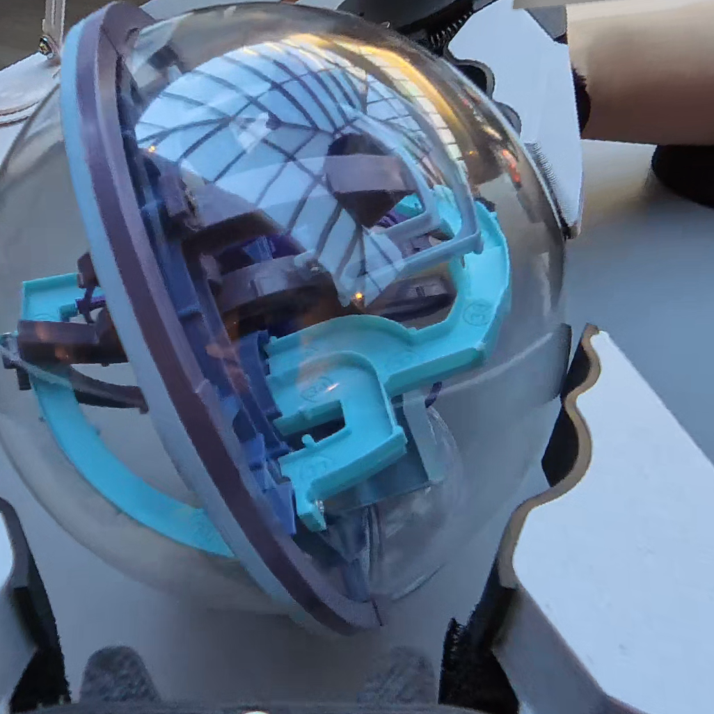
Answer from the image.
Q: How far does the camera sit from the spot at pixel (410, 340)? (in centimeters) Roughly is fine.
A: 10 cm
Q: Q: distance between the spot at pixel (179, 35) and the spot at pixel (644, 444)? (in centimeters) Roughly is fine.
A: 11 cm
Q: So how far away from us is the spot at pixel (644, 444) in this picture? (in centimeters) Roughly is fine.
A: 10 cm
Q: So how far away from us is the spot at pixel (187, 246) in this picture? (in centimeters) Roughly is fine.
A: 9 cm
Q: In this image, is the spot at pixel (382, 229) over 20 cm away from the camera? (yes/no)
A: no
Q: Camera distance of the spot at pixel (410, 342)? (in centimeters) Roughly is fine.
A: 10 cm
